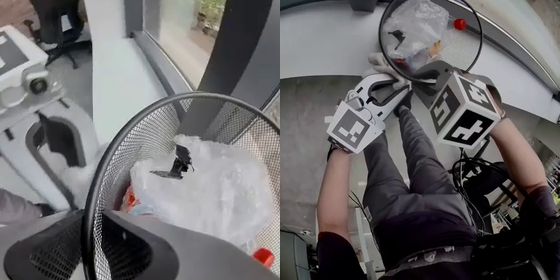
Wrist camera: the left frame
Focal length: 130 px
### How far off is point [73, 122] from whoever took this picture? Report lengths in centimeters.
12.2 cm.

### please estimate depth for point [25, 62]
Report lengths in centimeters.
8.2 cm.

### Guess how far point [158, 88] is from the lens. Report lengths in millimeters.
522 mm.

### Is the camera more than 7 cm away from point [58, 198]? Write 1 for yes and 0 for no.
1

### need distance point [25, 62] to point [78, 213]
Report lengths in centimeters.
14.3 cm.

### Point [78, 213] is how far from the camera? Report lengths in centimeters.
8.9 cm.

